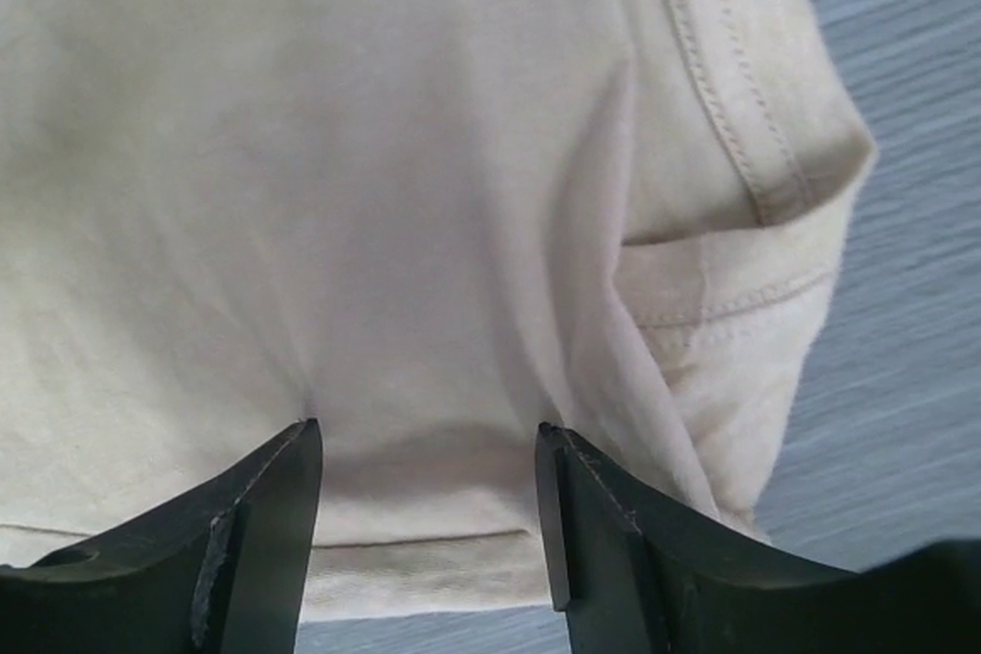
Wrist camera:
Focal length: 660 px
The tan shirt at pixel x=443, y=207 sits 5.3 centimetres from the gripper's fingertips.
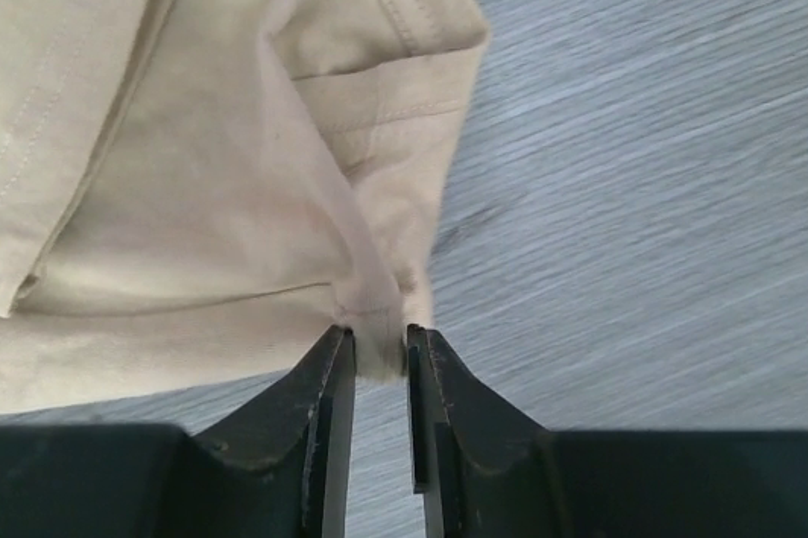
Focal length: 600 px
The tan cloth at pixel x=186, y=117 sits 8.9 centimetres from the gripper's fingertips.
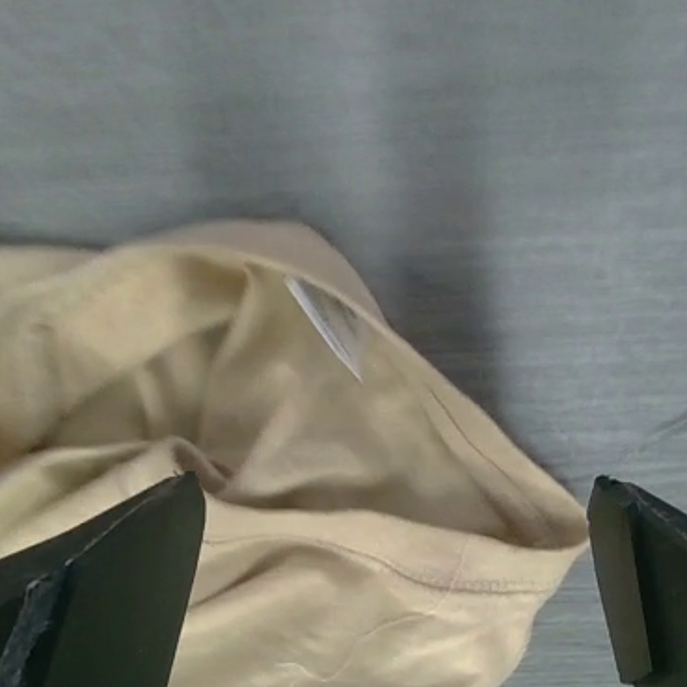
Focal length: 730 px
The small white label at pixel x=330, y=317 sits 5.9 centimetres from the gripper's fingertips.
